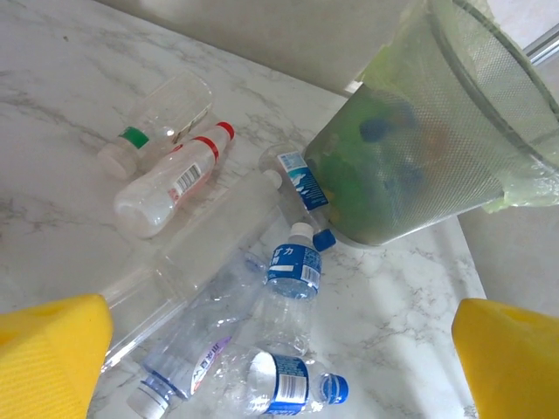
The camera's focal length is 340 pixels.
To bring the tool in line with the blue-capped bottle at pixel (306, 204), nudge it right.
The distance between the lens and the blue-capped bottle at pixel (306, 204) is 458 mm.
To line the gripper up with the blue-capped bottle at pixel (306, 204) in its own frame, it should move 30 mm to the right and 149 mm down.
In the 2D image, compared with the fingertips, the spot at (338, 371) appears lower.
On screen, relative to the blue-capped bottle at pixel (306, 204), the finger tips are lower.
